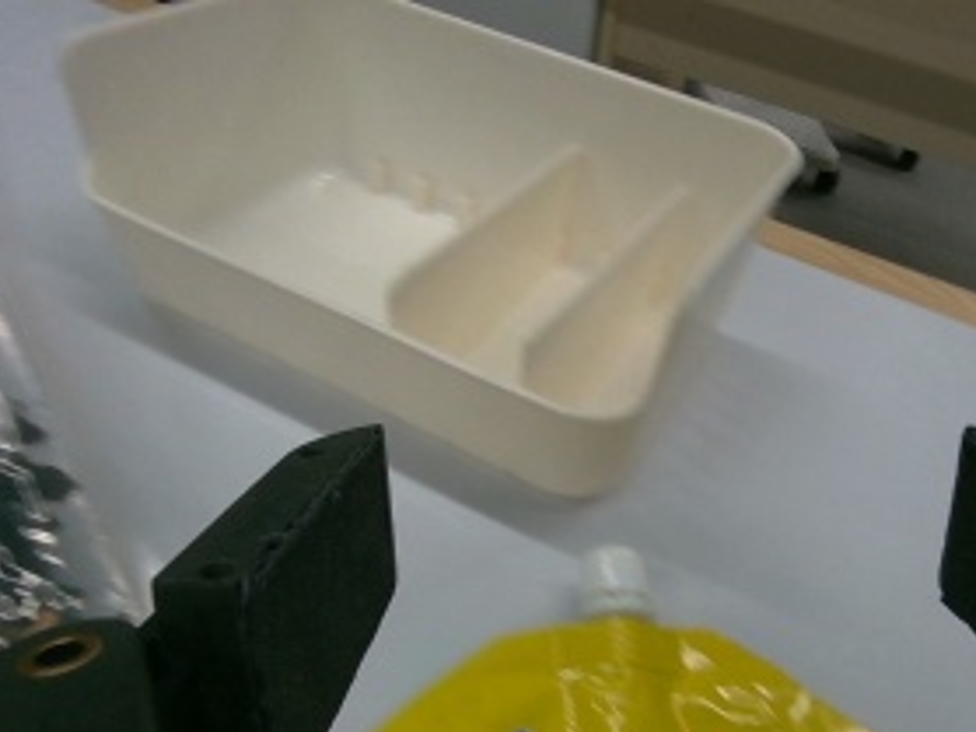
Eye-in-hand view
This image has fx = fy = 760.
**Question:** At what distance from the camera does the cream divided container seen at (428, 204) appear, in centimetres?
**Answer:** Maybe 36.5 centimetres.

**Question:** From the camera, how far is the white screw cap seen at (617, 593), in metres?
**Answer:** It's 0.213 metres away.

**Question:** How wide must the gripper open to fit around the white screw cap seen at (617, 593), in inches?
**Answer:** About 0.7 inches across.

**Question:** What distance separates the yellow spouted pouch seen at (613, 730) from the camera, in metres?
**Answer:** I'd estimate 0.194 metres.

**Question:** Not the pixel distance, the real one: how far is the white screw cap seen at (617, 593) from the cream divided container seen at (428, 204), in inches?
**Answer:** Somewhere around 9.2 inches.

